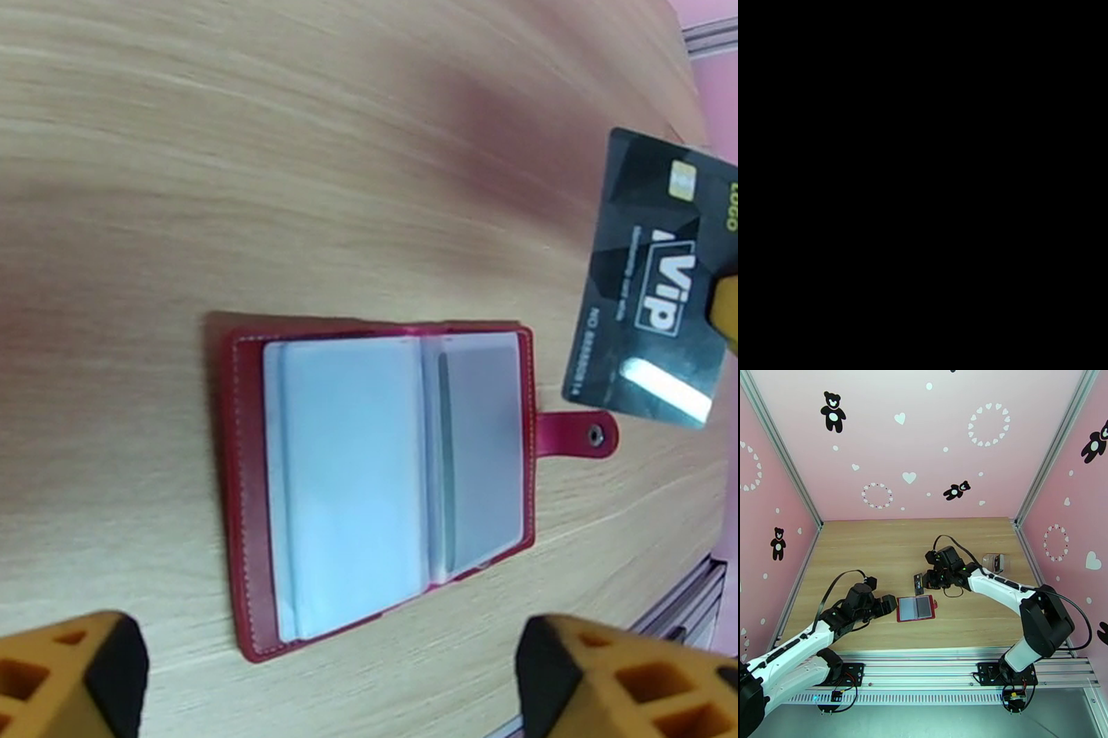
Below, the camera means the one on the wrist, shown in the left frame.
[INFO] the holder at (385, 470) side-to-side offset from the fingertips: Right by 1.9 centimeters.
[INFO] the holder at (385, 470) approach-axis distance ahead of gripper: 9.7 centimeters.
